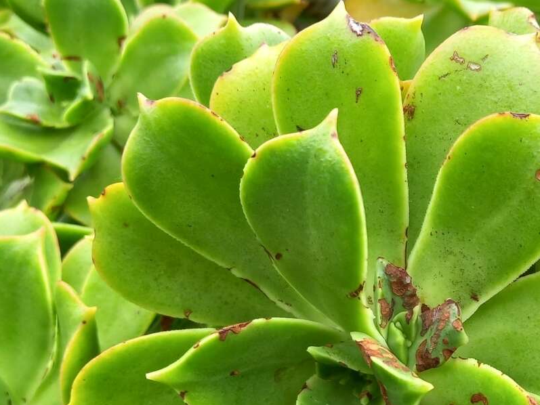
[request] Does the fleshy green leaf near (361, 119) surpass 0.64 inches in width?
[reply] yep
